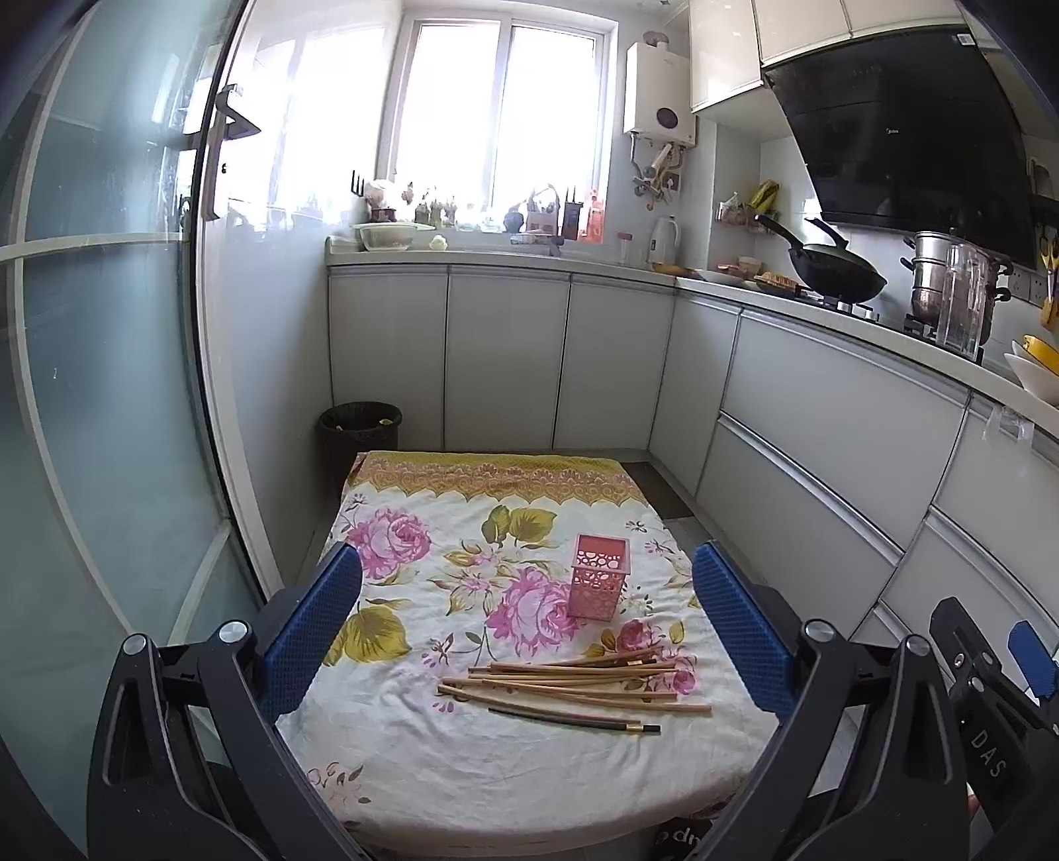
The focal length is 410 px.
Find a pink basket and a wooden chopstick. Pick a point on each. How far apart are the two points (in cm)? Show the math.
Pink basket: pixel (601, 560), depth ≈ 54.0 cm
Wooden chopstick: pixel (457, 683), depth ≈ 41.6 cm
Offset across the image ≈ 22.1 cm
Depth offset = 54.0 − 41.6 = 12.4 cm
Total distance = √(offset across the image² + depth offset²) = √(22.1² + 12.4²) = 25.3 cm
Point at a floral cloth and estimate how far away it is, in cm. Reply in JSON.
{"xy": [464, 581], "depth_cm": 59.0}
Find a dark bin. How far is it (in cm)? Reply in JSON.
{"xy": [365, 416], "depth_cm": 127.7}
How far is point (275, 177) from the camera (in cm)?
61.4
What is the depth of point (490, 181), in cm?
167.8
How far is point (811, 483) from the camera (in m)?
0.781
